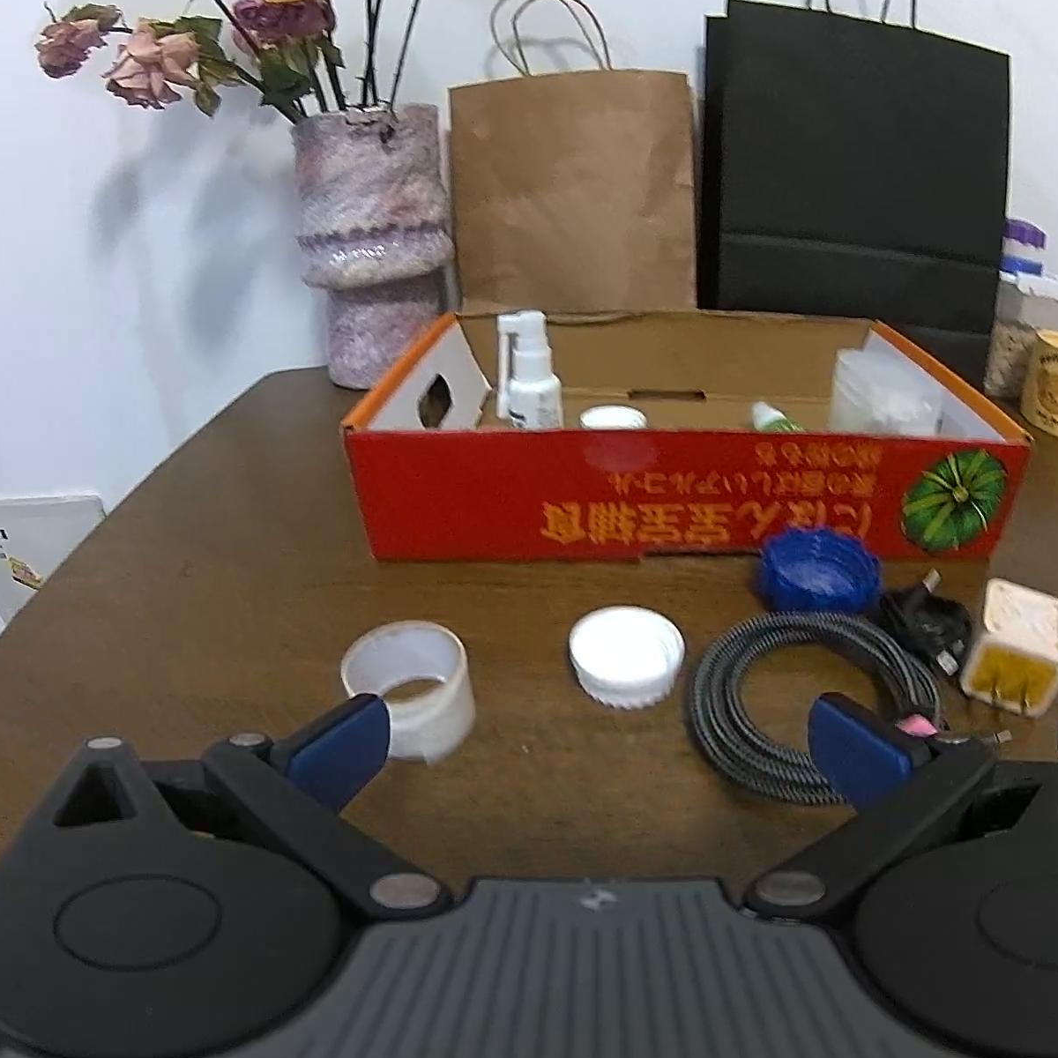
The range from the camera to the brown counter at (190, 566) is 31.3 centimeters.
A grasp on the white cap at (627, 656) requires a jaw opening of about 4.2 centimeters.
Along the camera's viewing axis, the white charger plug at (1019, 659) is 21.0 centimeters out.
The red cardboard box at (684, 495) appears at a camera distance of 29.2 centimeters.
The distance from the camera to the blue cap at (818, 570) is 28.1 centimeters.
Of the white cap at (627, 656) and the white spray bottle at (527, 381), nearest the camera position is the white cap.
